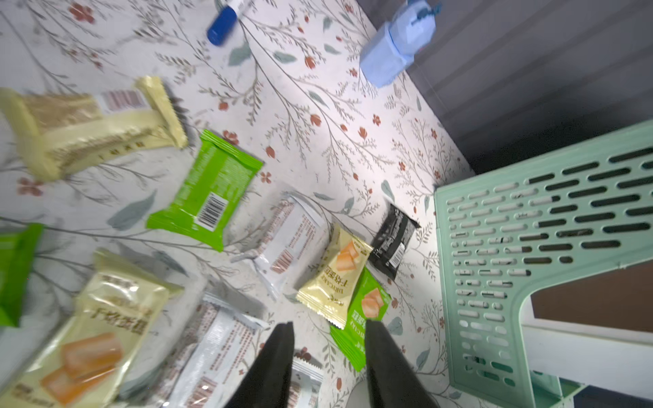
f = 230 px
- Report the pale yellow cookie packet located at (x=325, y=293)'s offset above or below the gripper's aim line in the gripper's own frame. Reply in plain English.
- The up/down offset of the pale yellow cookie packet located at (x=325, y=293) from the tool axis, in the gripper's own frame, is 3.0 inches down.
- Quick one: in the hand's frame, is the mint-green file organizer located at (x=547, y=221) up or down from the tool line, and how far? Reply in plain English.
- The up/down offset of the mint-green file organizer located at (x=547, y=221) from the tool axis, in gripper coordinates, is 1.7 inches down.
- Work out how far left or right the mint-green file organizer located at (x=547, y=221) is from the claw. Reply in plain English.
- The side offset from the fingertips to the mint-green file organizer works out to 9.6 inches to the right.
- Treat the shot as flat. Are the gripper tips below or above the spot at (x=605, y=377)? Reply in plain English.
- The gripper tips appear above the spot at (x=605, y=377) in the shot.
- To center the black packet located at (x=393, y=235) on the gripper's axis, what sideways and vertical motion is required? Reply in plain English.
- In the gripper's own frame, pointing the fingers straight at the black packet located at (x=393, y=235) calls for a shift of 3.2 inches to the right and 2.7 inches down.
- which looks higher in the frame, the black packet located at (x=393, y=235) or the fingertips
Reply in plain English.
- The black packet located at (x=393, y=235) is higher in the frame.
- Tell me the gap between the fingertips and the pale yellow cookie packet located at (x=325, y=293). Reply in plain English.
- The distance separating the pale yellow cookie packet located at (x=325, y=293) from the fingertips is 4.7 inches.
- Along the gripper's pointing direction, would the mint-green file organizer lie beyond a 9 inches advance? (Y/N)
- N
